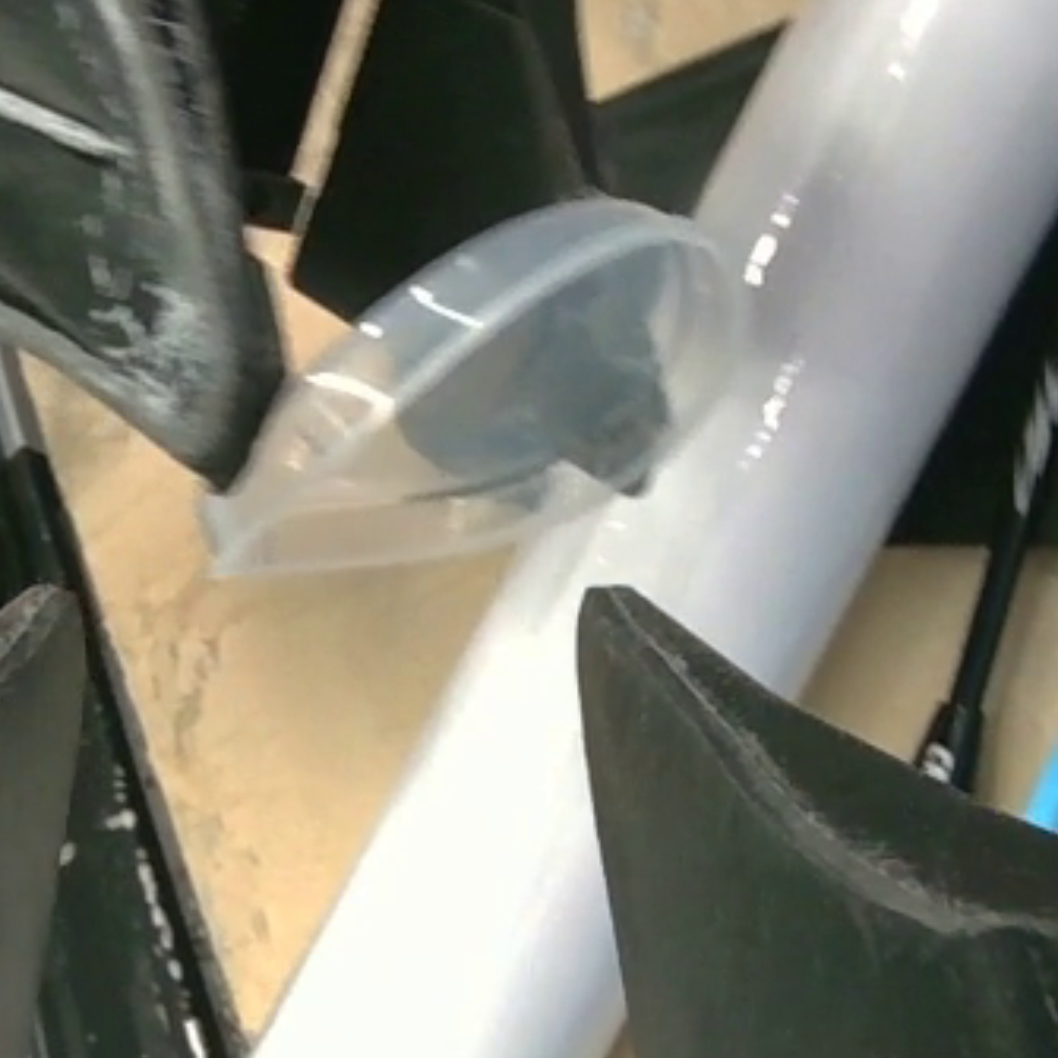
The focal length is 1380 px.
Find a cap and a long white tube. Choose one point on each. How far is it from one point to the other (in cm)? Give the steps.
Cap: at (462, 386), depth ≈ 12.8 cm
Long white tube: at (753, 481), depth ≈ 25.9 cm
Gap across the image ≈ 6.7 cm
Depth gap = 25.9 - 12.8 = 13.1 cm
Total distance = √(gap across the image² + depth gap²) = √(6.7² + 13.1²) = 14.7 cm
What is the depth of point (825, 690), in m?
0.295
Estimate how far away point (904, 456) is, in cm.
26.6
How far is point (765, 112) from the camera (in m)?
0.277
